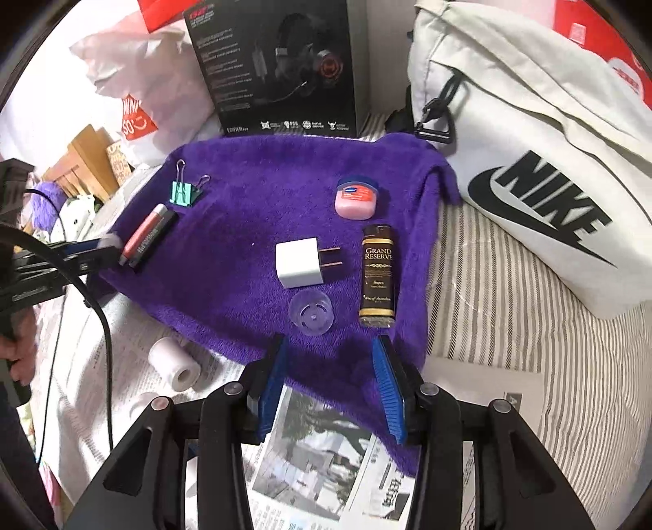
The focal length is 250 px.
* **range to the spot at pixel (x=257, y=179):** 25 centimeters
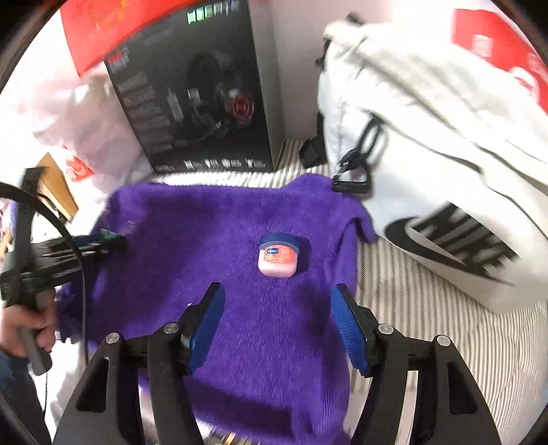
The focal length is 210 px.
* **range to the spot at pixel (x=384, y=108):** 11 centimeters
